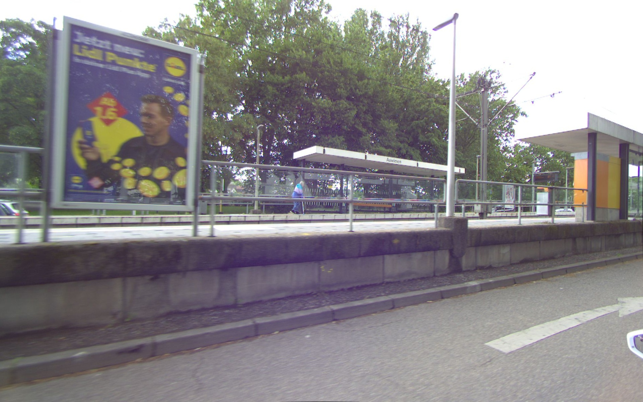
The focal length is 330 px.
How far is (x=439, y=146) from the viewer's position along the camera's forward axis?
32.9 metres

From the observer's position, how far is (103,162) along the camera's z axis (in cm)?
345

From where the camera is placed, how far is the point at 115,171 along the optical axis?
353 cm

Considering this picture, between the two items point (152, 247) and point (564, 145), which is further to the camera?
point (564, 145)

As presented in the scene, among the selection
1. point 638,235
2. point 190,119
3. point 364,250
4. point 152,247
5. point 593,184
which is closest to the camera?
point 152,247

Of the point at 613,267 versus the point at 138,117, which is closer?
the point at 138,117

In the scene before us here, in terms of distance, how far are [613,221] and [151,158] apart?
40.0 ft

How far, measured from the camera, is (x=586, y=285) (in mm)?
5958

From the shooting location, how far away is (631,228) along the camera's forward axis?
10721 millimetres

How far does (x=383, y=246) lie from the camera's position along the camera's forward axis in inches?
204

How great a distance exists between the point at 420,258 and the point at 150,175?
4332 millimetres

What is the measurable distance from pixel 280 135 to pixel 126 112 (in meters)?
23.7

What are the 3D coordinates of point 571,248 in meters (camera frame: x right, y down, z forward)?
(6.51, 1.13, 8.66)

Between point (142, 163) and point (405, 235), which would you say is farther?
point (405, 235)

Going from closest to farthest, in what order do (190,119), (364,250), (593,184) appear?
1. (190,119)
2. (364,250)
3. (593,184)

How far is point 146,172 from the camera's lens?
3.69 metres

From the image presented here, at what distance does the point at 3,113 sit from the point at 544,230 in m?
31.2

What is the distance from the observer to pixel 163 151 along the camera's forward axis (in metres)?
3.77

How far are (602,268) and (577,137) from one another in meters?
4.74

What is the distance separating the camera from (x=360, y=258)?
5066 millimetres

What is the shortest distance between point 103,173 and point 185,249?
1.13 m

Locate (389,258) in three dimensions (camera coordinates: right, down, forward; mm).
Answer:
(1088, 872, 5426)

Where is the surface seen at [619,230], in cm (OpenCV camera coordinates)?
(921, 81, 1026)
